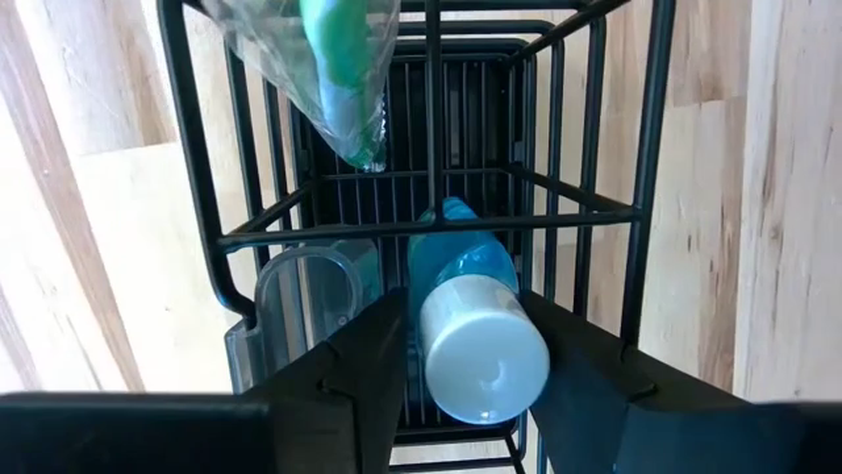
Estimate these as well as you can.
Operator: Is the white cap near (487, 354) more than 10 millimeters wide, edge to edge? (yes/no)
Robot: yes
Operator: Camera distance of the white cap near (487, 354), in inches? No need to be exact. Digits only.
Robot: 3
